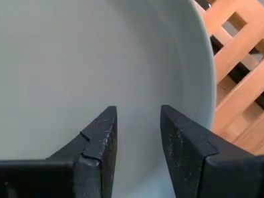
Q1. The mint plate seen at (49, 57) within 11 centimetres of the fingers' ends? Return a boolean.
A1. True

